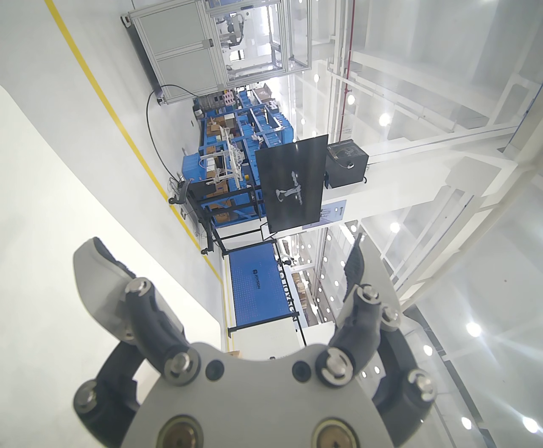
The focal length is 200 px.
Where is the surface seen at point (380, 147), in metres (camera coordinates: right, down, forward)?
(2.317, -1.546, 3.813)

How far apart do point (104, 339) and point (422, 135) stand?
553.4 centimetres

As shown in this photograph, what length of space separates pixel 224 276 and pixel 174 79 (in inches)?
121.08

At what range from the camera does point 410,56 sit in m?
3.736

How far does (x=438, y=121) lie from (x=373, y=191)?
2095mm

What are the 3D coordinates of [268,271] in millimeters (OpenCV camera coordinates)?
(165, 790, 3683)

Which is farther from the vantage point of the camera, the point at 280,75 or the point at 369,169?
the point at 369,169

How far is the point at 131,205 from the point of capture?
1493mm

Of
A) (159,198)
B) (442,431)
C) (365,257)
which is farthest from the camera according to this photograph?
(442,431)

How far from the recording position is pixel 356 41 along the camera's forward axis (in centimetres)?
441.6

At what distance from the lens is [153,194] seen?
1.866 meters

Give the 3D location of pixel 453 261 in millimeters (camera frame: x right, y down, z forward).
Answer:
(4676, 816, 4640)

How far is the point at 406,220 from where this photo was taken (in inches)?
196.46

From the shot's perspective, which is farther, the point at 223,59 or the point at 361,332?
the point at 223,59

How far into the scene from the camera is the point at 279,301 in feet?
10.860

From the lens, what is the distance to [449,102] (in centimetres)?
363.0

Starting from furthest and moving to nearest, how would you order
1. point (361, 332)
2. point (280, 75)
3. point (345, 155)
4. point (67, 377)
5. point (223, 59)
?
point (345, 155) > point (280, 75) > point (223, 59) > point (67, 377) > point (361, 332)

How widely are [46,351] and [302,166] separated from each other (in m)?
2.371

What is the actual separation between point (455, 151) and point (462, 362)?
4.929 meters

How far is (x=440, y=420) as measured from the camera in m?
4.320

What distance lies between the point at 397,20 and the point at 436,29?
2.607ft

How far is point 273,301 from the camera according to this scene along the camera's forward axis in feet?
10.927

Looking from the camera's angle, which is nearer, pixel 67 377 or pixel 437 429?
pixel 67 377
